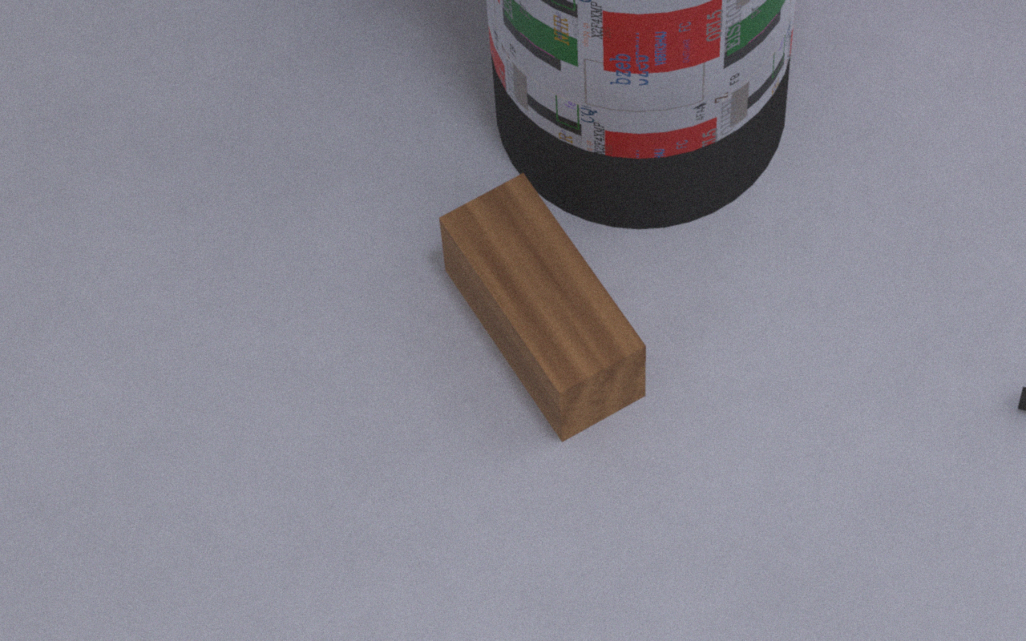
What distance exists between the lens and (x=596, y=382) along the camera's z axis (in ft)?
2.584

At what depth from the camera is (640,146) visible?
798mm

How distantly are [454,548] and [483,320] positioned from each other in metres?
0.070

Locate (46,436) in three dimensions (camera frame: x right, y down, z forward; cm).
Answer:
(-13.4, 3.3, 81.4)

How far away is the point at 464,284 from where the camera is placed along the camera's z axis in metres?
0.821

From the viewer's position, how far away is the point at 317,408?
2.674ft

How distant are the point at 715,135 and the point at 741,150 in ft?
0.066

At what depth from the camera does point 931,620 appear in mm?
777

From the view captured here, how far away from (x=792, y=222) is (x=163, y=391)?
191 millimetres

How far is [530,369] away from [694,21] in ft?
0.374

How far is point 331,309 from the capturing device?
2.724ft

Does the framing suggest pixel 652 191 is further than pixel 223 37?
No

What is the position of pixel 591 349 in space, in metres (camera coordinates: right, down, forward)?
(0.022, 0.008, 0.786)

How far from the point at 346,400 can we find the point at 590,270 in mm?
81

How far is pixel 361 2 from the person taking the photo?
88.2cm

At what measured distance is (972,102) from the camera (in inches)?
33.69

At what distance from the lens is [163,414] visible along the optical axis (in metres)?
0.816

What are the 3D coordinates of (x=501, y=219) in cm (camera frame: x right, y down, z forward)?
(-0.3, -2.9, 80.7)

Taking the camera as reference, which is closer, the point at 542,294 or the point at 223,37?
the point at 542,294

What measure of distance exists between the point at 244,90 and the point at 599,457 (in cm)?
16.5
